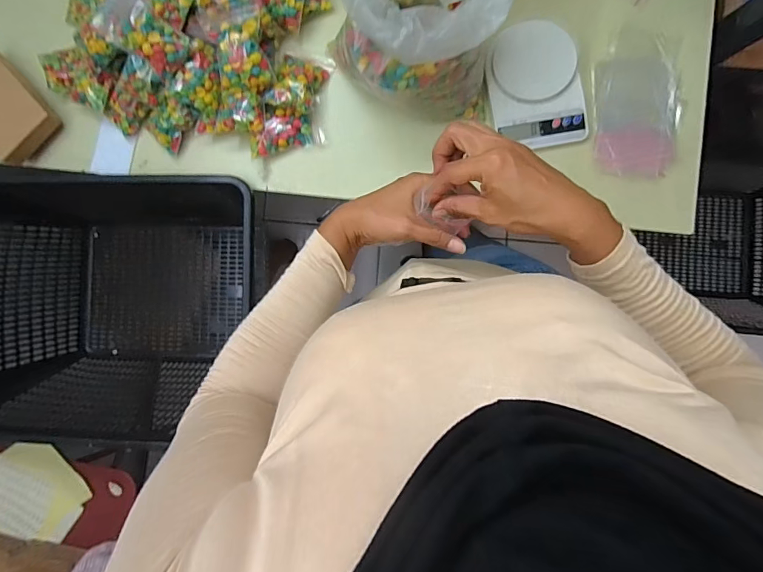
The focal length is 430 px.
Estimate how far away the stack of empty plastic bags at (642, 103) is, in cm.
61.9
